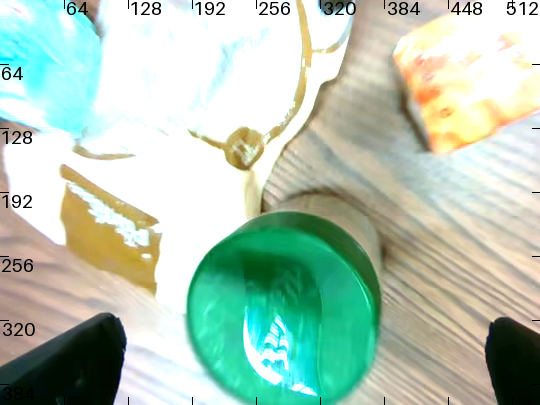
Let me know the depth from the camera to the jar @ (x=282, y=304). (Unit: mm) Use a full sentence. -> The jar @ (x=282, y=304) is at a depth of 106 millimeters.
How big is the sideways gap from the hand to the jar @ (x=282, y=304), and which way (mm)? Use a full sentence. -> The lateral offset of the jar @ (x=282, y=304) from the gripper fingertips is 9 millimeters left.
